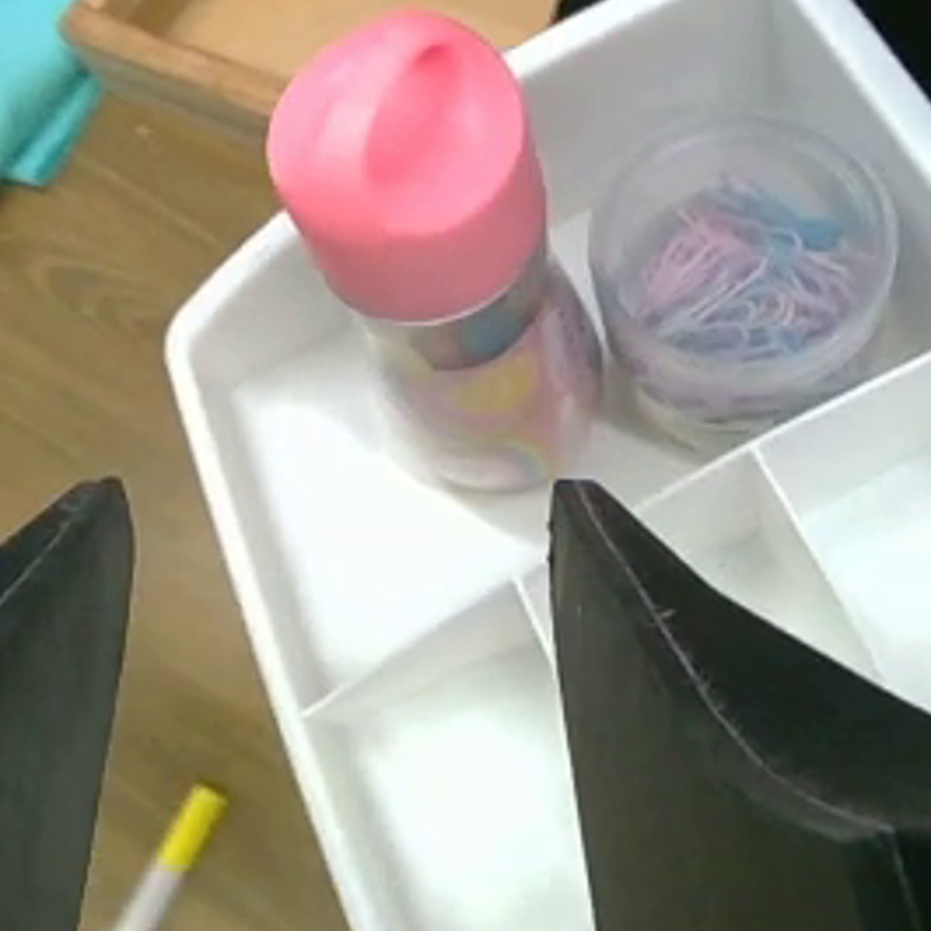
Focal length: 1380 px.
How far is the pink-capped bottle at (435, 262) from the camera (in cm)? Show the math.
Actual size ≈ 3.5 cm
Endpoints: (353, 304), (544, 209)
Size in the image = √((544 − 353)² + (304 − 209)²) = 213 px
Depth = focal length × actual size ÷ size in the image = 1380 × 3.5 ÷ 213 = 22.7 cm
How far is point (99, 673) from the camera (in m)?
0.133
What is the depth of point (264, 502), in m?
0.325
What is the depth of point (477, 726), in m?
0.294
